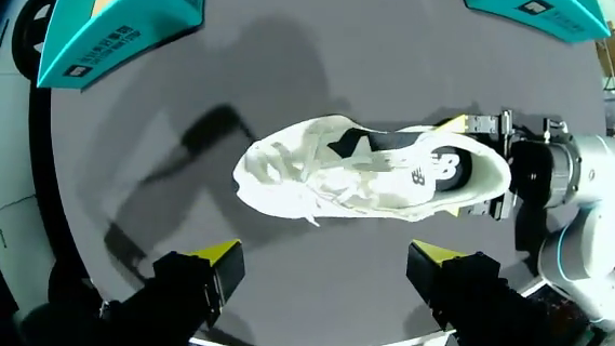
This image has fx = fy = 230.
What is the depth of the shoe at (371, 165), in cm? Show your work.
Physical size ≈ 8.5 cm
Endpoints: (370, 130), (374, 217)
Apparent size = √((374 - 370)² + (217 - 130)²) = 87 px
Depth = focal length · physical size / apparent size = 230 · 8.5 / 87 = 22.5 cm
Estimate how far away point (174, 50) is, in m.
0.24
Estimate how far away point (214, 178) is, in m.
0.28
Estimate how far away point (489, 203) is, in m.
0.23
